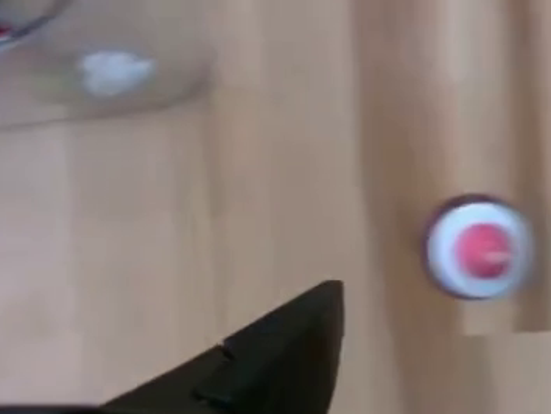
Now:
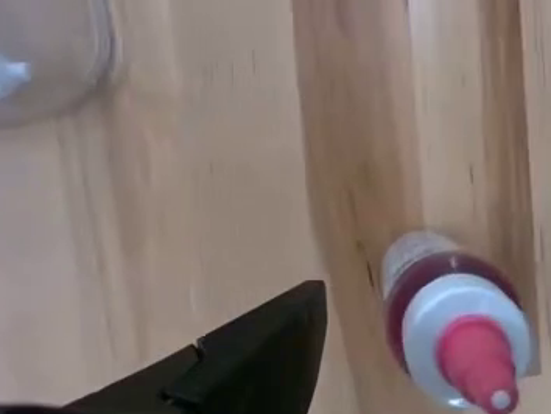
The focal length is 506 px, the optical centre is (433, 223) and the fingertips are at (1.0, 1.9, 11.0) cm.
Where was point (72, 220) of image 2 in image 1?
[175, 187]
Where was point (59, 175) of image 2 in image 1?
[168, 150]
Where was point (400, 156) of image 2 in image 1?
[438, 147]
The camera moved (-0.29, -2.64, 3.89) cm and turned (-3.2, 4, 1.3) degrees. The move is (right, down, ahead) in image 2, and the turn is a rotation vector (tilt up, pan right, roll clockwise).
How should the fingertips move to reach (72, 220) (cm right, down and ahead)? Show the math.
Match in image 1: (175, 187)
Lens distortion: small
With the camera's turn undone = (175, 187) rotated by (3.2, -4, -1.3) degrees = (126, 163)
Shift in y = 163 - 220 = -57 px
Pixels from centre = 163 - 223 = -60 px
Depth = (focal length * move down - pixels from centre * move ahead) / shift = (506 * (-2.64) - (-60) * 3.89) / (-57) = (-1335.84 - (-233.4)) / (-57) = -1102.44 / (-57) = 19.3 cm
Right of the camera ≈ -14.0 cm
Down from the camera ≈ -0.1 cm
Offset = (right, down, depth) - fingertips = (-14.0, -0.1, 19.3) - (1.0, 1.9, 11.0) = (-15.0, -2.0, 8.3) cm
Would closing now pinch that exact spot? no
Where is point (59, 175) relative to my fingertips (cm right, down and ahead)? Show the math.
Match in image 1: (168, 150)
Lens distortion: small
With the camera's turn undone = (168, 150) rotated by (3.2, -4, -1.3) degrees = (116, 124)
Shift in x = 116 - 59 = 57 px
Pixels from centre = 116 - 433 = -317 px
Depth = (focal length * move right - pixels from centre * move ahead) / shift = (506 * (-0.29) - (-317) * 3.89) / 57 = (-146.74 - (-1233.13)) / 57 = 1086.39 / 57 = 19.1 cm
Right of the camera ≈ -14.4 cm
Down from the camera ≈ -1.8 cm
Offset = (right, down, depth) - fingertips = (-14.4, -1.8, 19.1) - (1.0, 1.9, 11.0) = (-15.4, -3.7, 8.1) cm
Would closing now pinch that exact spot? no
